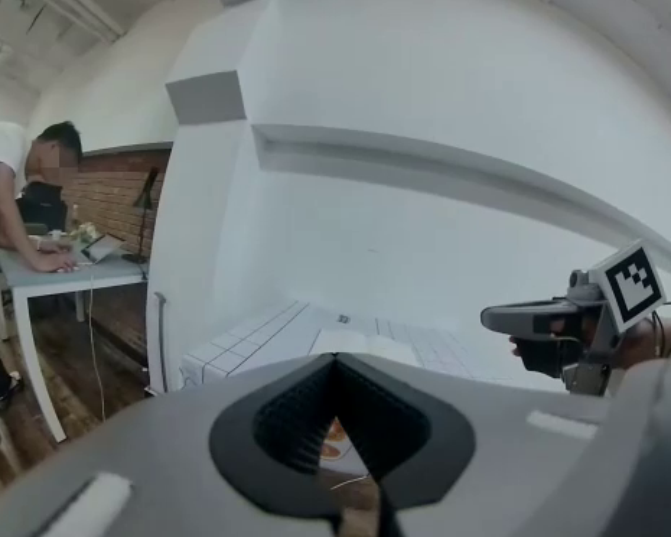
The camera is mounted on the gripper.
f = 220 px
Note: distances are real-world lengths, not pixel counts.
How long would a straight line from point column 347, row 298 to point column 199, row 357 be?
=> 63.3 centimetres
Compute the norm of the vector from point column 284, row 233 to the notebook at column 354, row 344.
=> 56.9 centimetres
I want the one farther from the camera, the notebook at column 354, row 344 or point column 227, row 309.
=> point column 227, row 309
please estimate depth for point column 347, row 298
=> 93.2 centimetres
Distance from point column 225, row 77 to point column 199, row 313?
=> 95.0 centimetres
